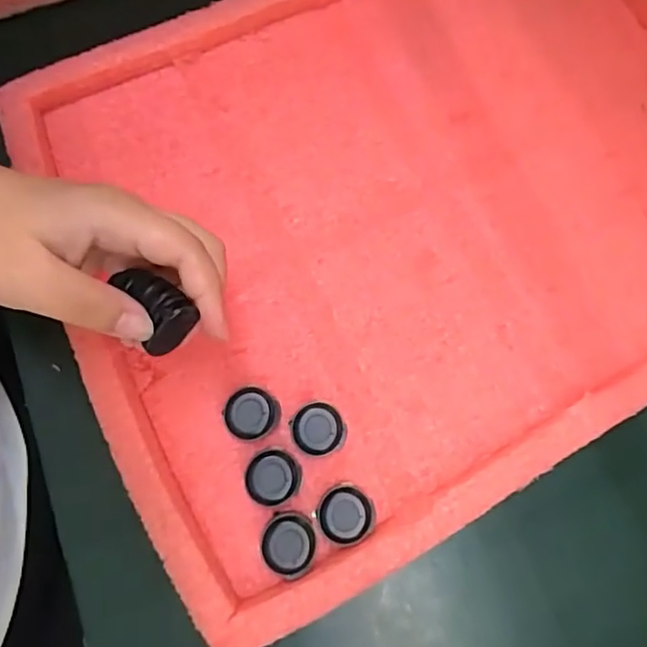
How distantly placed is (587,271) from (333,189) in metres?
0.173

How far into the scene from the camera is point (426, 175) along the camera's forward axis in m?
0.367

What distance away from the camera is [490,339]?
0.350m

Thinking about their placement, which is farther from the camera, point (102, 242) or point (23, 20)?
point (23, 20)

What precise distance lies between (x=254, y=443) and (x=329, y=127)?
0.210 metres

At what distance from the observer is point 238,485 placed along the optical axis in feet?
1.104

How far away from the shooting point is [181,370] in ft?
1.145

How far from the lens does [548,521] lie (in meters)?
0.346

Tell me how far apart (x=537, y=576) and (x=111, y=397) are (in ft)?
0.860

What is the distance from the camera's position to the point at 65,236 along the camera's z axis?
0.795 ft

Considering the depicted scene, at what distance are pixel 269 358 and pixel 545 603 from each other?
0.689ft

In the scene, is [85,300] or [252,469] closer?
[85,300]

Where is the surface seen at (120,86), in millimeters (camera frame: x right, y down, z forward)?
(-138, -162, 374)

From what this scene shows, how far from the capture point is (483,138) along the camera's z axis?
0.368 m

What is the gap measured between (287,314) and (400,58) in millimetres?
202

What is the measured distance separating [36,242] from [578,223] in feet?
1.029

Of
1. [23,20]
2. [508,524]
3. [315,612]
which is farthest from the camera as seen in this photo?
[23,20]

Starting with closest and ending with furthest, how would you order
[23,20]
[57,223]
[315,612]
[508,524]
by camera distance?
1. [57,223]
2. [315,612]
3. [508,524]
4. [23,20]

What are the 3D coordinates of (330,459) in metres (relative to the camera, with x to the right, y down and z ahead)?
(0.005, 0.076, 0.341)

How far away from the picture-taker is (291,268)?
0.359 metres

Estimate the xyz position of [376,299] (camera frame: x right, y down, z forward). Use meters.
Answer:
(0.034, -0.017, 0.354)

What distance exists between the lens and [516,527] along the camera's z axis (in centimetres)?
34.8

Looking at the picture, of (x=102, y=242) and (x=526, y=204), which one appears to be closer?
(x=102, y=242)
